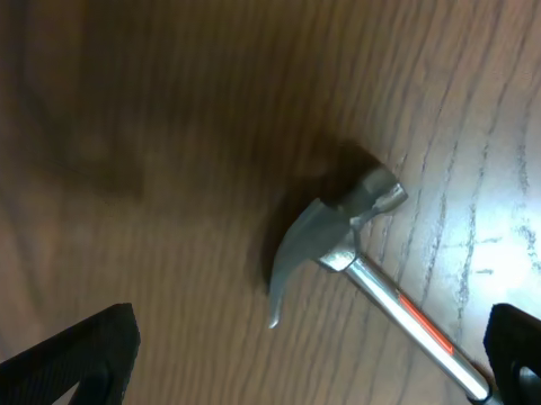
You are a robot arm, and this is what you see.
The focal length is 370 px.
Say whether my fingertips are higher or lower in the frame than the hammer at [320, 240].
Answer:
Lower.
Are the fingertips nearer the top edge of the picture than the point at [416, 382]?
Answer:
Yes.
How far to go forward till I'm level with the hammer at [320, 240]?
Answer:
30 millimetres.
